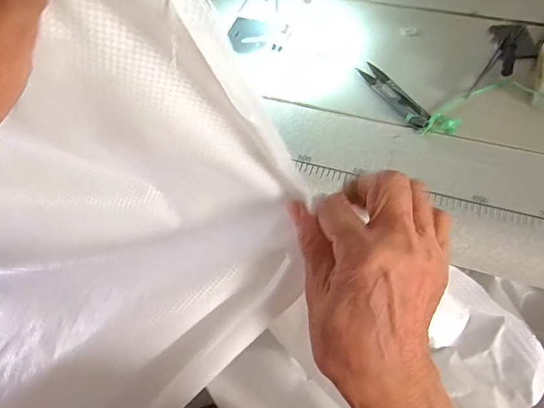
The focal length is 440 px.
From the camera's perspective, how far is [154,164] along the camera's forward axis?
10.44 inches

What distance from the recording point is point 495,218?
35.0 centimetres

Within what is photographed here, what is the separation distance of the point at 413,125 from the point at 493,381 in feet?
0.987

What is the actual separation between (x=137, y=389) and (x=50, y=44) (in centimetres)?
25.4

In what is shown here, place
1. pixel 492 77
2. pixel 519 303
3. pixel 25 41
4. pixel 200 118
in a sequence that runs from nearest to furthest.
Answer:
pixel 25 41, pixel 200 118, pixel 492 77, pixel 519 303

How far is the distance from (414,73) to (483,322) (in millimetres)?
285

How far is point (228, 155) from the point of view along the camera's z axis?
24.3 cm

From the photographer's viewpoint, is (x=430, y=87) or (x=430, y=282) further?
(x=430, y=87)

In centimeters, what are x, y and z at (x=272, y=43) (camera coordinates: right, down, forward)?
(0.1, -17.4, 48.1)

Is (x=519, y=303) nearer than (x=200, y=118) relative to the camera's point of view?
No

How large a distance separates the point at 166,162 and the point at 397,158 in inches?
8.39

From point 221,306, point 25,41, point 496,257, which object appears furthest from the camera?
point 496,257

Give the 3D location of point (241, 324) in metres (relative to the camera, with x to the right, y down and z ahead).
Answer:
(-0.020, 0.079, 0.290)

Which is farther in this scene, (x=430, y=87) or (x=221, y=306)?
(x=430, y=87)

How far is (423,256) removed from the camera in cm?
23.7

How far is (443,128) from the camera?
39.3cm

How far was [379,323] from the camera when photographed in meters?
0.230

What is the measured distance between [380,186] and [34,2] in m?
0.181

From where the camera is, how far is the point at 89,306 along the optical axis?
1.038 ft

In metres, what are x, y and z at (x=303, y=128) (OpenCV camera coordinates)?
(0.029, -0.070, 0.409)

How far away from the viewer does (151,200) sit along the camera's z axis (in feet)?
0.973

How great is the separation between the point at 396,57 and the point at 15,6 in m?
0.380

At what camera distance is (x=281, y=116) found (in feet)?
1.364
